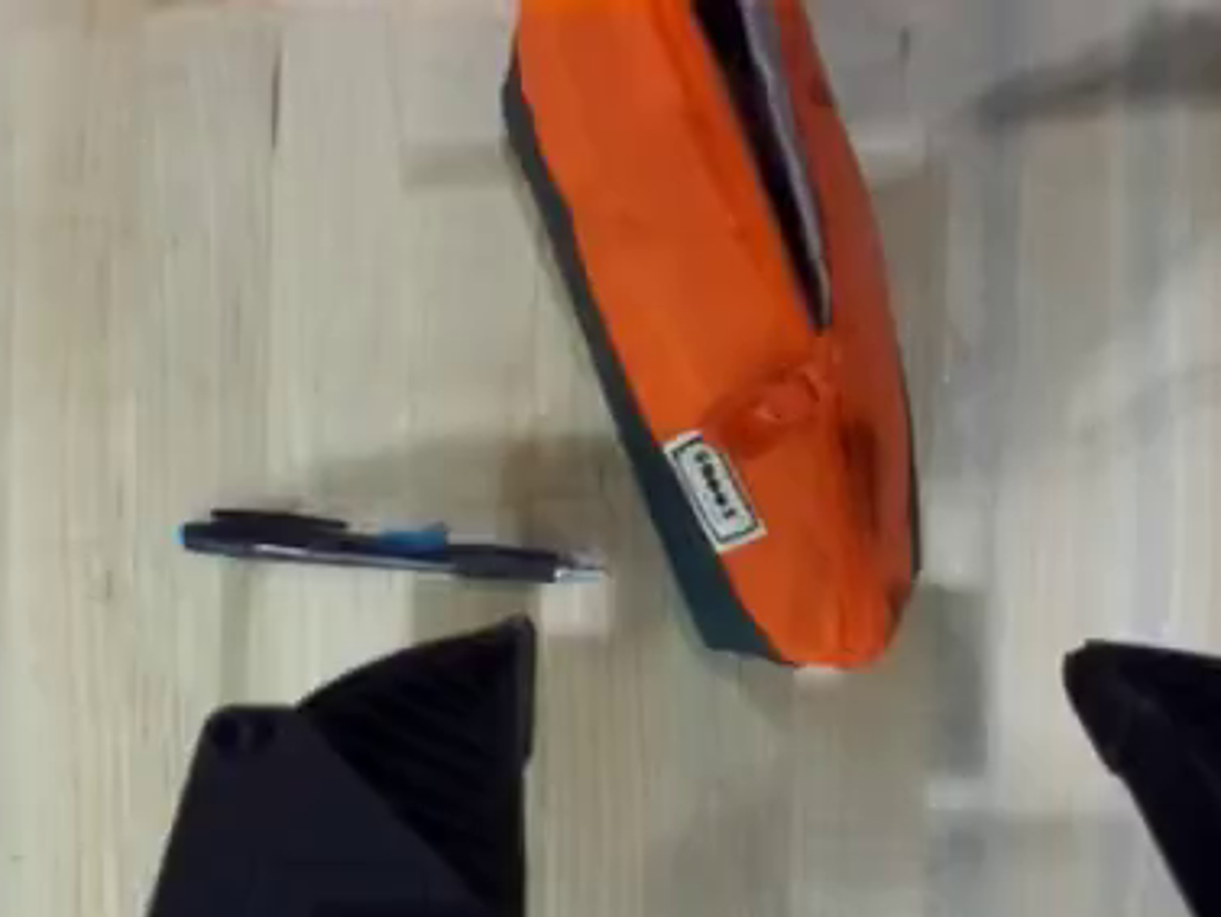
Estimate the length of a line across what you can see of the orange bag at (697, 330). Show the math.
Physical size ≈ 9.4 cm
Endpoints: (598, 366), (879, 267)
Size in pixels = √((879 - 598)² + (366 - 267)²) = 298 px
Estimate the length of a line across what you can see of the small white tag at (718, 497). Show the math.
Physical size ≈ 3.7 cm
Endpoints: (686, 433), (741, 543)
Size in pixels = √((741 - 686)² + (543 - 433)²) = 123 px
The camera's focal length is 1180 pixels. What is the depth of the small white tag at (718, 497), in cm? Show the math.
Depth = focal length × physical size / size in pixels = 1180 × 3.7 / 123 = 35.5 cm
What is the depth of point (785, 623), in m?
0.353
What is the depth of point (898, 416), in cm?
33.5
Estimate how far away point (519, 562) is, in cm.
39.2
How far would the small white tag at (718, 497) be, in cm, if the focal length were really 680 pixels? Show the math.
Depth = focal length × physical size / size in pixels = 680 × 3.7 / 123 = 20.5 cm
